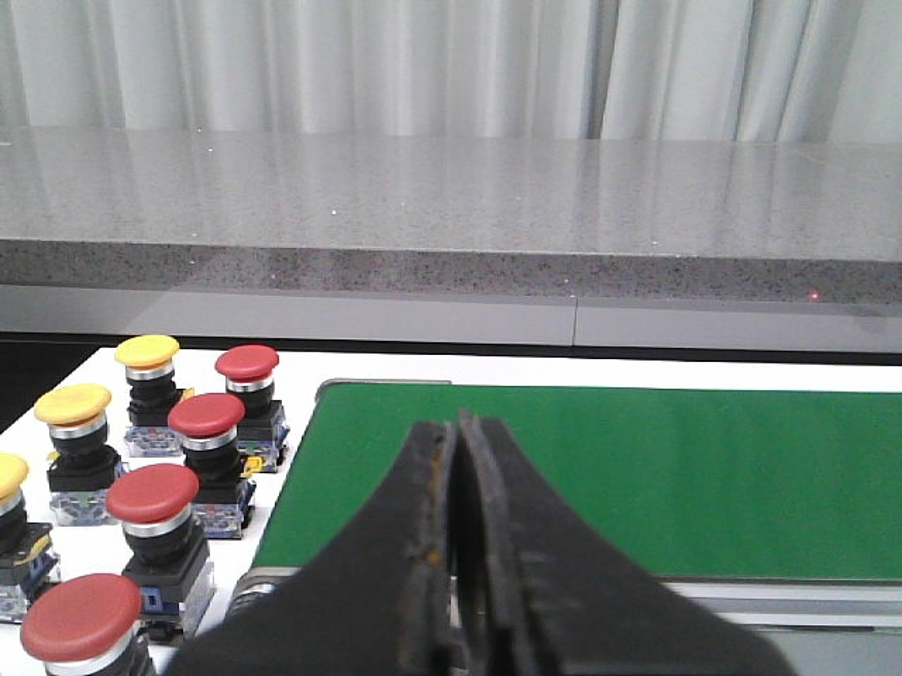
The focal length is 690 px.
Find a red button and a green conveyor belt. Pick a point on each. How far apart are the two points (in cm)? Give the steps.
Red button: at (205, 416), depth ≈ 36.4 cm
Green conveyor belt: at (706, 482), depth ≈ 32.5 cm
Gap in the image plane ≈ 25.0 cm
Depth gap = 36.4 - 32.5 = 3.9 cm
Straight-line distance = √(gap in the image plane² + depth gap²) = √(25.0² + 3.9²) = 25.3 cm
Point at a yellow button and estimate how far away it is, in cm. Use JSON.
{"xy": [145, 351], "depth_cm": 43.9}
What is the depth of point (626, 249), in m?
0.57
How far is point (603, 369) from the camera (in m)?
0.58
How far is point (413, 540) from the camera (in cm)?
7.8
